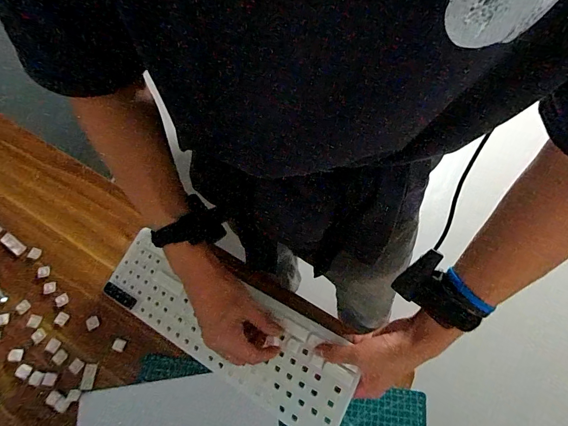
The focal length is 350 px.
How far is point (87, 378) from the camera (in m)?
0.54
